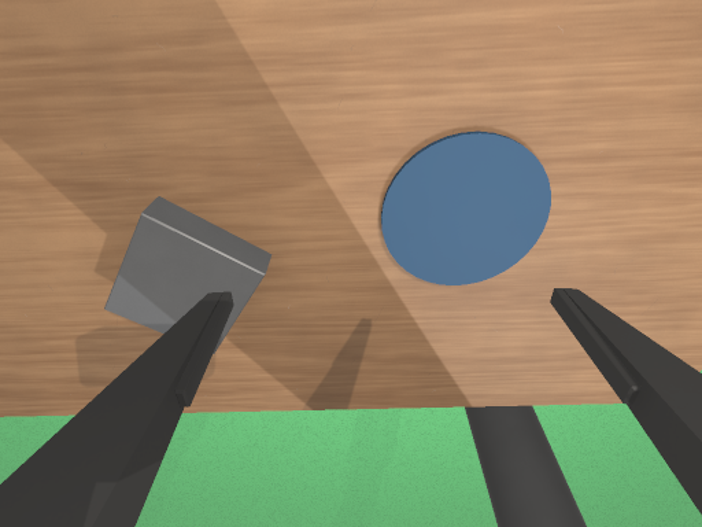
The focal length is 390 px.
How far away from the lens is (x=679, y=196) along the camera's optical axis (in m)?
0.213

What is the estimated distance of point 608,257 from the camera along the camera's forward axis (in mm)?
235

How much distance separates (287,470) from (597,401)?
196.2cm

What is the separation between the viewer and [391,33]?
6.78 inches

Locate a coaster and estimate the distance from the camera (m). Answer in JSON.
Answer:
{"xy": [465, 207], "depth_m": 0.213}

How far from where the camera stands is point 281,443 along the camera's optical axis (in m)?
1.840

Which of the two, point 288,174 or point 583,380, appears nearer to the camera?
point 288,174

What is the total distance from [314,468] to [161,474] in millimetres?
783

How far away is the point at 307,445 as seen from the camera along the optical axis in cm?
184.5

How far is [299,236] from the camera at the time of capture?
0.228m

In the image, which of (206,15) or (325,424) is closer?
(206,15)

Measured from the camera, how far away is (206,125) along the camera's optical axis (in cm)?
19.4

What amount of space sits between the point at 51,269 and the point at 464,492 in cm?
232.2

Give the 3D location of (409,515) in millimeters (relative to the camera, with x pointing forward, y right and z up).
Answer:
(2208, 328, -1417)

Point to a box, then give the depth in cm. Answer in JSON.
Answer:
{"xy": [183, 268], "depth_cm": 21.3}

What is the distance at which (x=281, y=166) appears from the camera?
20.5 cm

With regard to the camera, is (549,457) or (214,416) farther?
(214,416)

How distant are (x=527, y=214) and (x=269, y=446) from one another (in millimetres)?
1925

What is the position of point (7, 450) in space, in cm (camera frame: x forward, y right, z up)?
(188.0, -164.7, -89.7)
